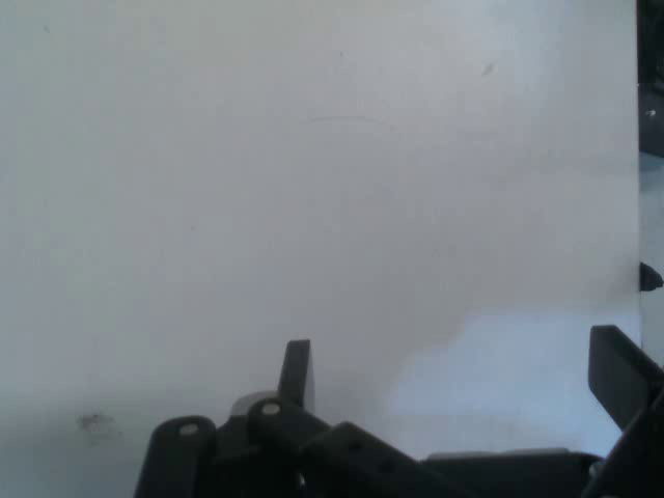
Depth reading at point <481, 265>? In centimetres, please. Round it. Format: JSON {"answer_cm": 30}
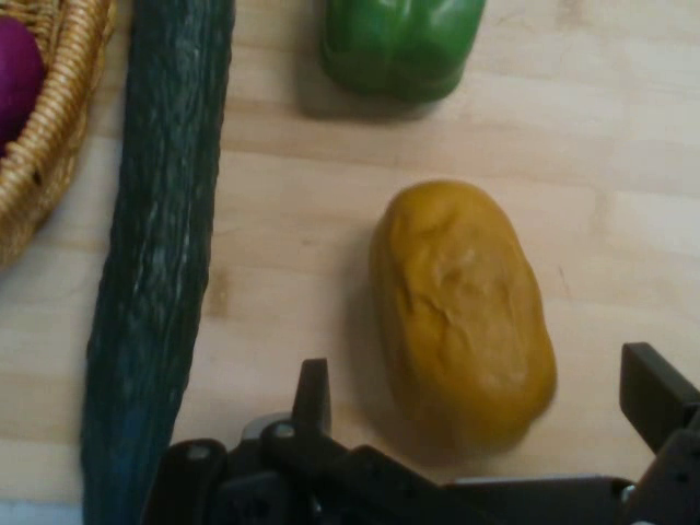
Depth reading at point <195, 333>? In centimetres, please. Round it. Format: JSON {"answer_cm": 25}
